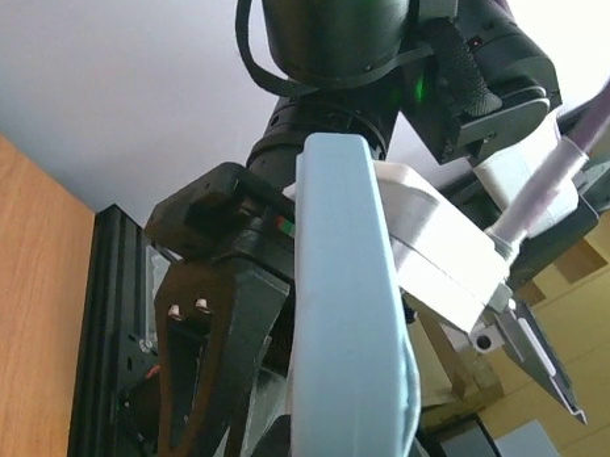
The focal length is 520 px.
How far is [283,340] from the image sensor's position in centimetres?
20.4

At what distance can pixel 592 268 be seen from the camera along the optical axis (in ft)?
11.751

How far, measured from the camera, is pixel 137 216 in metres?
0.725

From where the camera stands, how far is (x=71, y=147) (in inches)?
25.30

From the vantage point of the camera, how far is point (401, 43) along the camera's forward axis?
215 mm

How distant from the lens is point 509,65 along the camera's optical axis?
0.228 metres

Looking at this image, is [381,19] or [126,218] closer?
[381,19]

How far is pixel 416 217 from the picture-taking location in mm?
129

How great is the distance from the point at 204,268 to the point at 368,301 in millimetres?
127

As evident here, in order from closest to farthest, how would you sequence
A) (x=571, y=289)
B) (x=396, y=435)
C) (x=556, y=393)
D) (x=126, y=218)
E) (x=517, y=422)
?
(x=396, y=435), (x=556, y=393), (x=126, y=218), (x=517, y=422), (x=571, y=289)

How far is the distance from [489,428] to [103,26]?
3.309m

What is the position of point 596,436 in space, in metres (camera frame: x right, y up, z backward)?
(1.780, -1.273, -2.960)

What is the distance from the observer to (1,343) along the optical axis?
409 millimetres

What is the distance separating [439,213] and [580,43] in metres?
0.722

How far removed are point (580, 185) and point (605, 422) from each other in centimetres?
291.3

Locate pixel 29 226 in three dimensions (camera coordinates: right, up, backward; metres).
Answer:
(-0.273, 0.001, -0.524)

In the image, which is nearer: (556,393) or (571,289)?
(556,393)

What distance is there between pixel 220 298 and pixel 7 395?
1.007 feet

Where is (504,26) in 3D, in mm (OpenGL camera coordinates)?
(93, 94, -240)

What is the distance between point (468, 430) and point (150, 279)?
111.01 inches

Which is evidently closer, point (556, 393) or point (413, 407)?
point (413, 407)

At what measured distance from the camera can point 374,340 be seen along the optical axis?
0.059m

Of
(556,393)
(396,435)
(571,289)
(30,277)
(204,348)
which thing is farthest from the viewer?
(571,289)
